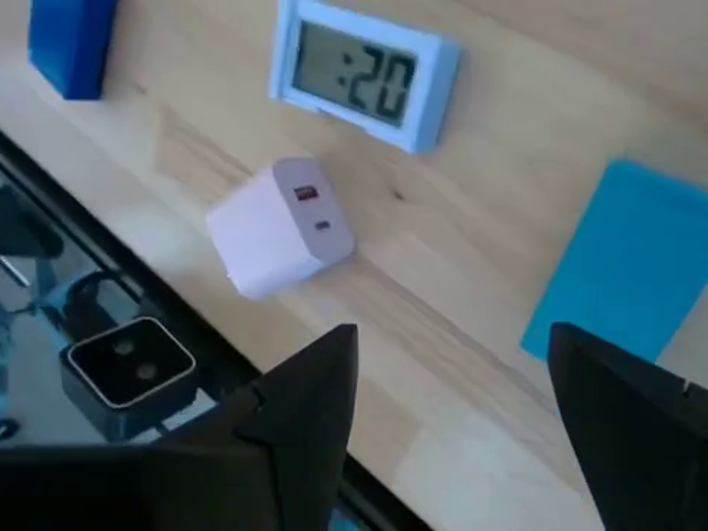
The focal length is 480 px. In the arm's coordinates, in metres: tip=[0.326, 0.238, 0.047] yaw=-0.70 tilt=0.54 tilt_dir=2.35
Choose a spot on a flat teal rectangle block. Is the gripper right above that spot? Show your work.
Flat teal rectangle block: pixel (637, 280)
Spot straight below the gripper: (538, 274)
Gap right in the image ≈ 0.031 m
Gap up in the image ≈ 0.009 m
Image right, in the arm's axes = (cos(yaw), sin(yaw)) = (cos(-0.70), sin(-0.70)) = (0.765, -0.644)
Image up, in the arm's axes = (-sin(yaw), cos(yaw)) = (0.644, 0.765)
Move = gap right · image right + gap up · image up = 0.031 · (0.765, -0.644) + 0.009 · (0.644, 0.765) = (0.030, -0.013) m
Target = tip + move = (0.326, 0.238) + (0.030, -0.013) = (0.356, 0.225) m
Distance to move = √(0.030² + (-0.013)²) = 0.033 m
Lined up (within 0.02 m)? 0.033 ≥ 0.02, so no
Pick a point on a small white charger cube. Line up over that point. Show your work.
Small white charger cube: pixel (276, 229)
Spot straight below the gripper: (538, 274)
Gap right in the image ≈ -0.087 m
Gap up in the image ≈ 0.010 m
Image right, in the arm's axes = (cos(yaw), sin(yaw)) = (cos(-0.70), sin(-0.70)) = (0.765, -0.644)
Image up, in the arm's axes = (-sin(yaw), cos(yaw)) = (0.644, 0.765)
Move = gap right · image right + gap up · image up = -0.087 · (0.765, -0.644) + 0.010 · (0.644, 0.765) = (-0.060, 0.064) m
Target = tip + move = (0.326, 0.238) + (-0.060, 0.064) = (0.266, 0.302) m
Distance to move = √((-0.060)² + 0.064²) = 0.088 m
Lined up already (within 0.02 m)? 0.088 ≥ 0.02, so no
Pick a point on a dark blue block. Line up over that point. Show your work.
Dark blue block: pixel (71, 43)
Spot straight below the gripper: (538, 274)
Gap right in the image ≈ -0.219 m
Gap up in the image ≈ 0.081 m
Image right, in the arm's axes = (cos(yaw), sin(yaw)) = (cos(-0.70), sin(-0.70)) = (0.765, -0.644)
Image up, in the arm's axes = (-sin(yaw), cos(yaw)) = (0.644, 0.765)
Move = gap right · image right + gap up · image up = -0.219 · (0.765, -0.644) + 0.081 · (0.644, 0.765) = (-0.115, 0.203) m
Target = tip + move = (0.326, 0.238) + (-0.115, 0.203) = (0.211, 0.441) m
Distance to move = √((-0.115)² + 0.203²) = 0.233 m
Lined up already (within 0.02 m)? 0.233 ≥ 0.02, so no
